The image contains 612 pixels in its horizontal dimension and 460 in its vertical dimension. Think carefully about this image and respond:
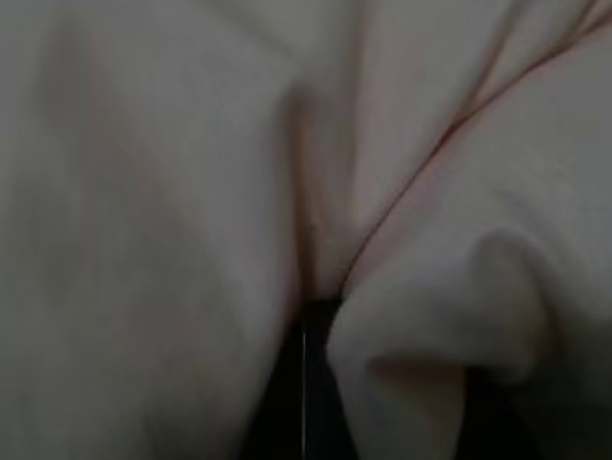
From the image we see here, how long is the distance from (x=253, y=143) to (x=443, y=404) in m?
0.038

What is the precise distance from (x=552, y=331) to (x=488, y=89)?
0.035m

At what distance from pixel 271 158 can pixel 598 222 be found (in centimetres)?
3.7

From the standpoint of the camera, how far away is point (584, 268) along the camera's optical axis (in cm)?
6.6

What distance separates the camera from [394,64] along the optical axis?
0.091m

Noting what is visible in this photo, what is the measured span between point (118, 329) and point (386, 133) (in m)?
0.041

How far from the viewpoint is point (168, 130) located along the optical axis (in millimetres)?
87

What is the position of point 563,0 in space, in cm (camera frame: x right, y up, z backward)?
(3.3, 2.9, -8.4)

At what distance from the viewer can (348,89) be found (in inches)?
3.44

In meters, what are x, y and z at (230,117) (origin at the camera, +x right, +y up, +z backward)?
(-0.010, 0.015, -0.086)

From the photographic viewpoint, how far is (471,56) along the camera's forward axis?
0.089m

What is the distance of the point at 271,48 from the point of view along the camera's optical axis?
0.306ft

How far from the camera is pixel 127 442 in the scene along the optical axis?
7.0 cm

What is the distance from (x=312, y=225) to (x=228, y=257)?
10 mm

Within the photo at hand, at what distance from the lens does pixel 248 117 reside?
85mm

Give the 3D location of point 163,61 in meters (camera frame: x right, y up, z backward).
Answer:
(-0.020, 0.024, -0.093)

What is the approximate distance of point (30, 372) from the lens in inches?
2.63
